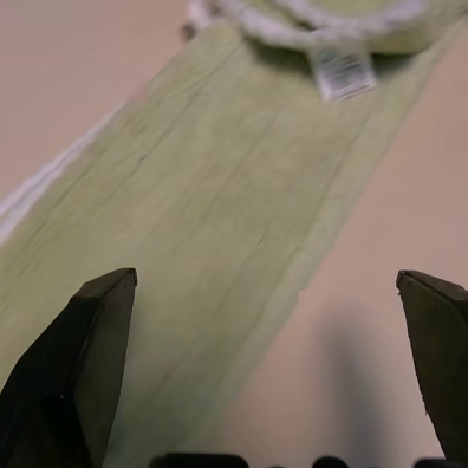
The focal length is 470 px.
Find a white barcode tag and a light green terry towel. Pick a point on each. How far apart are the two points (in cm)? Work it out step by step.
White barcode tag: at (343, 73), depth ≈ 21.0 cm
Light green terry towel: at (219, 186), depth ≈ 18.3 cm
Difference in the image plane ≈ 7.8 cm
Depth difference = 21.0 − 18.3 = 2.7 cm
Straight-line distance = √(difference in the image plane² + depth difference²) = √(7.8² + 2.7²) = 8.3 cm
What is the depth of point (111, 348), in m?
0.103
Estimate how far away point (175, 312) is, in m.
0.156
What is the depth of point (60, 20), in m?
0.256
